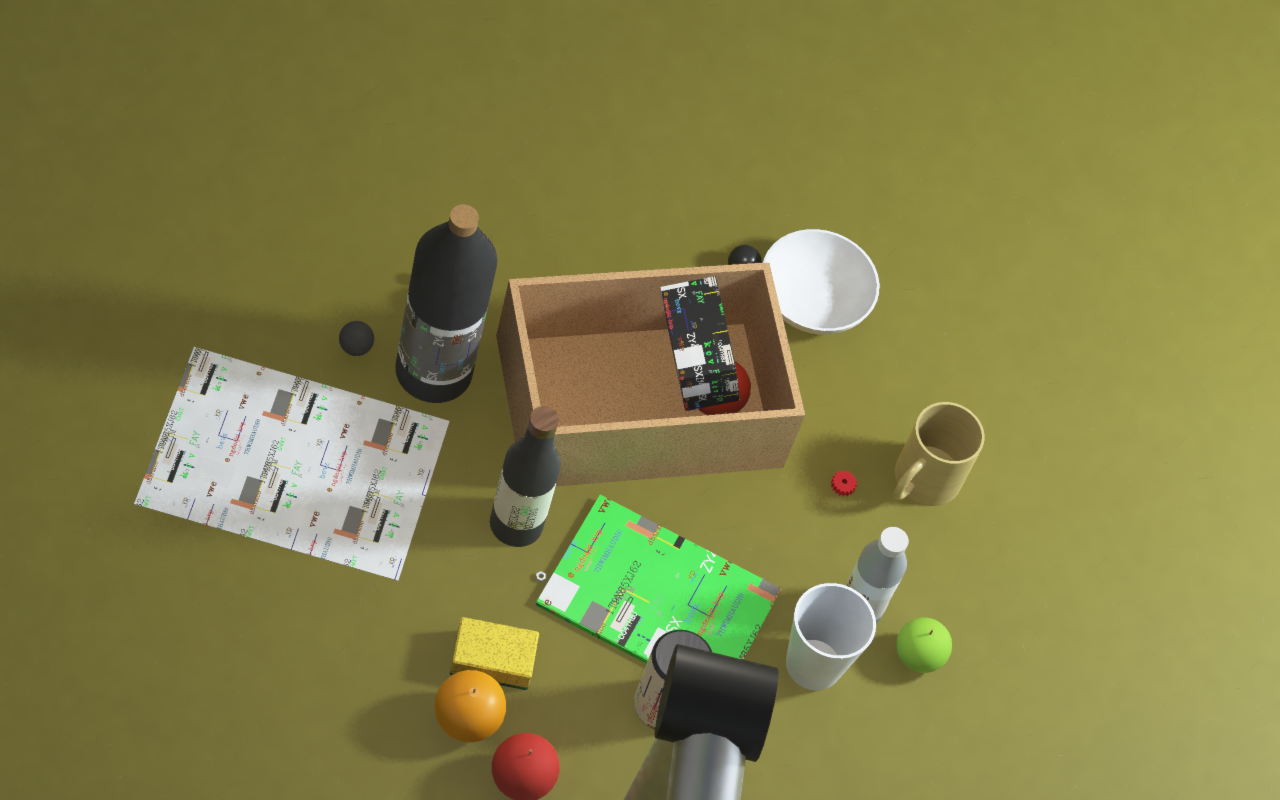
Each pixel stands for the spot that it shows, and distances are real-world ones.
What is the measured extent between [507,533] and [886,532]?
0.415m

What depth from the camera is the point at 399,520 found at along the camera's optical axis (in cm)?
326.6

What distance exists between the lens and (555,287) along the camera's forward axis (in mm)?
3320

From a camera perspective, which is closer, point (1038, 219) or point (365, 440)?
point (365, 440)

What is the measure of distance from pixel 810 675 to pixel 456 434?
1.584ft

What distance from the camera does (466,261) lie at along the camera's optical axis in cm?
313.3

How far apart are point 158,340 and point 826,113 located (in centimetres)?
87.4

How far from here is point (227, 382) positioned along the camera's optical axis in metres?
3.318

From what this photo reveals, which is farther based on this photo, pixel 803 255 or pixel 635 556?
pixel 803 255

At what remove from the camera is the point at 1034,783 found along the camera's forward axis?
3.228 m

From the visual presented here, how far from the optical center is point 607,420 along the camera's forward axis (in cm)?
336.9

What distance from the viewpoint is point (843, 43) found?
3.704 meters

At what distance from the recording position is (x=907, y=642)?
3.239 m

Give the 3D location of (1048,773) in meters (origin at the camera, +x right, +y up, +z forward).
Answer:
(0.443, -0.405, 3.237)

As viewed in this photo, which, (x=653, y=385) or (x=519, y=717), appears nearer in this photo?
(x=519, y=717)

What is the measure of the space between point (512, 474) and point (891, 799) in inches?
21.04

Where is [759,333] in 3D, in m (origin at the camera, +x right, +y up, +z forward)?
(0.136, 0.076, 3.402)
